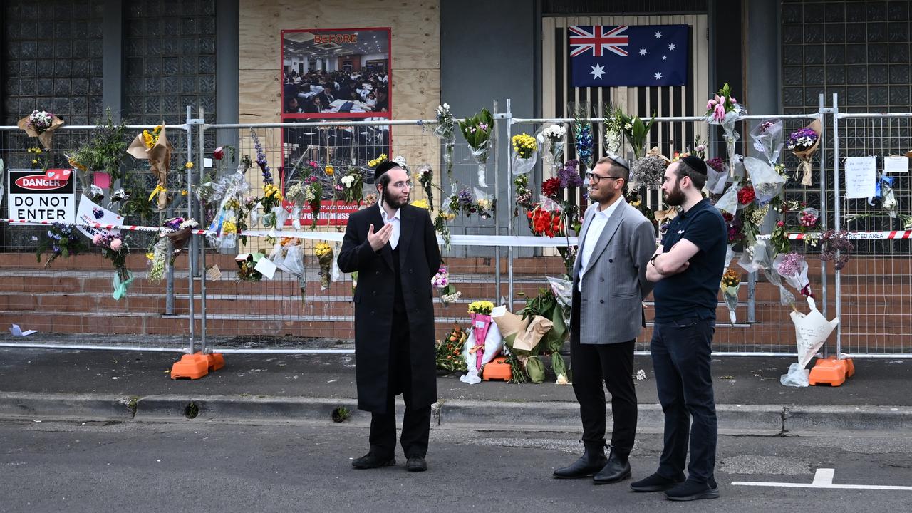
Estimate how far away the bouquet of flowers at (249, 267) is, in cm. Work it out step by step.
Edge pixels: (248, 253), (248, 281)
Real size ≈ 25.9 cm
Size in pixels = 281 − 253 = 28 px
Focal length ≈ 1010 px
Distance = focal length × real size / size in pixels = 1010 × 25.9 / 28 = 934.2 cm
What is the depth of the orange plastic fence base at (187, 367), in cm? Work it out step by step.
Edge pixels: (170, 371), (208, 371)
Real size ≈ 35.5 cm
Size in pixels = 208 − 170 = 38 px
Distance = focal length × real size / size in pixels = 1010 × 35.5 / 38 = 943.6 cm
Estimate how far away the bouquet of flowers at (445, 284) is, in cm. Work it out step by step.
Edge pixels: (440, 266), (457, 300)
Real size ≈ 34.6 cm
Size in pixels = √((457 − 440)² + (300 − 266)²) = 38 px
Distance = focal length × real size / size in pixels = 1010 × 34.6 / 38 = 919.6 cm
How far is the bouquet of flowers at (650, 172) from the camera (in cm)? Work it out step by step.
Edge pixels: (630, 169), (665, 169)
Real size ≈ 28.2 cm
Size in pixels = 665 − 630 = 35 px
Distance = focal length × real size / size in pixels = 1010 × 28.2 / 35 = 813.8 cm
